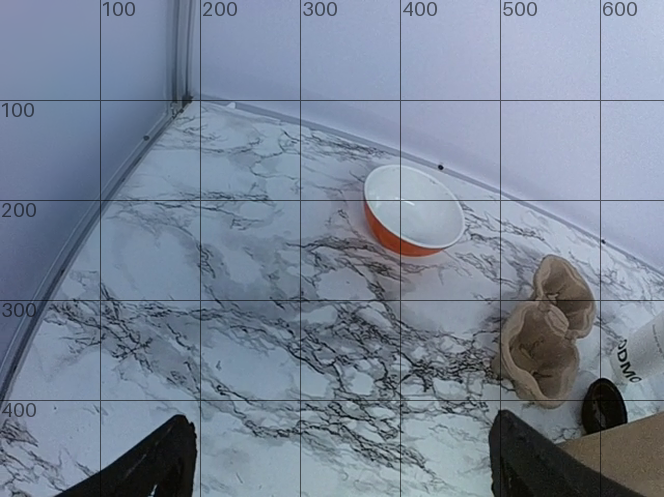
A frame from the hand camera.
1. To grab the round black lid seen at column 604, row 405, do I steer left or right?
right
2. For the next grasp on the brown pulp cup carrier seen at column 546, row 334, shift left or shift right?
right
